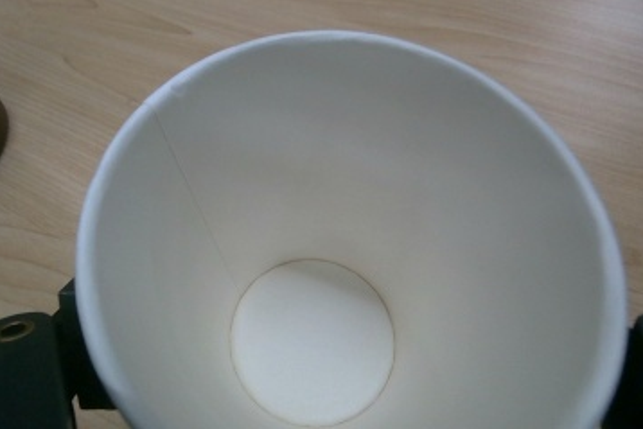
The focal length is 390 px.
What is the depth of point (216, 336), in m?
0.11
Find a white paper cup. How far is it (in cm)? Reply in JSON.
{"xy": [352, 241], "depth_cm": 12.4}
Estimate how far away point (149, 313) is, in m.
0.07
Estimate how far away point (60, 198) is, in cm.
17.7
